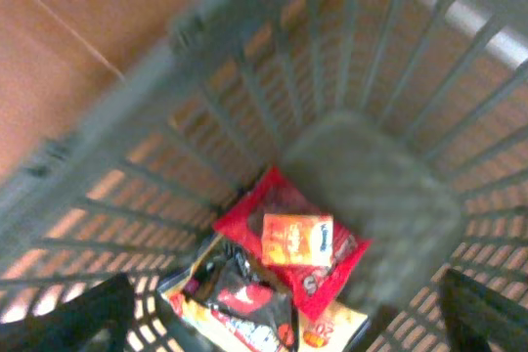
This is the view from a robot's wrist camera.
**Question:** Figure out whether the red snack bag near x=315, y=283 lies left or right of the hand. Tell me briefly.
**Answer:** right

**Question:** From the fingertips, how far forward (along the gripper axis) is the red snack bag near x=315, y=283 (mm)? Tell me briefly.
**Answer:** 189 millimeters or so.

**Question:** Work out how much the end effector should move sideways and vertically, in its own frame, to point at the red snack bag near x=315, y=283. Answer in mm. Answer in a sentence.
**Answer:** The gripper should go 28 millimeters right and 184 millimeters down.

